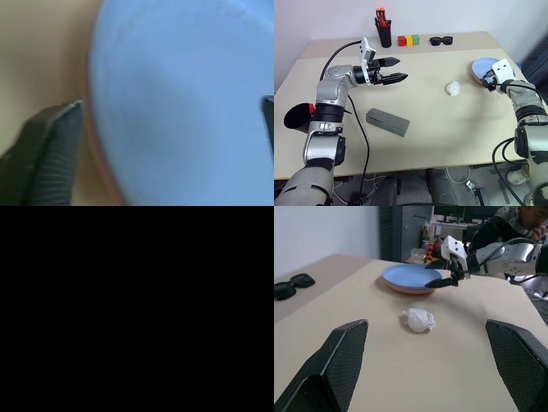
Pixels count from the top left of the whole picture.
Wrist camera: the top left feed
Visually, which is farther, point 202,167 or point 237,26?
point 237,26

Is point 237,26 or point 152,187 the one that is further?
point 237,26

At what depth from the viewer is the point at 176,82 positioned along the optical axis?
0.649 ft

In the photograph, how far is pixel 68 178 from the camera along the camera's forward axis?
0.085 metres

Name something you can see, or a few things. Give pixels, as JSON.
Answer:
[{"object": "blue plate", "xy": [225, 141]}]

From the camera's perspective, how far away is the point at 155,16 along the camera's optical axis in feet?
0.663

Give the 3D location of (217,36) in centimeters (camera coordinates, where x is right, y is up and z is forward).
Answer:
(5.7, 4.7, 23.1)

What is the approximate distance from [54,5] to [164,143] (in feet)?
0.325

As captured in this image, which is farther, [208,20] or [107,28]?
[208,20]

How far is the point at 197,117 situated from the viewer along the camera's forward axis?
19.4cm

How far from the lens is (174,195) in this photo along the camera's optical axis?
16.1cm

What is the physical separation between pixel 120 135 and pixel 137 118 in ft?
0.052

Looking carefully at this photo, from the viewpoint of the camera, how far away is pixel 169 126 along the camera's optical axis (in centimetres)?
17.9

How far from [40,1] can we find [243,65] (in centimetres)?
14.3

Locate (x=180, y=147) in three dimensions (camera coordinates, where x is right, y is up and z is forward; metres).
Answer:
(0.023, -0.023, 0.177)

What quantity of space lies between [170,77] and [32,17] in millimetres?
85

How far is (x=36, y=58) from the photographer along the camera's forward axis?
16.5cm

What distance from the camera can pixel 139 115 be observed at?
6.71 inches
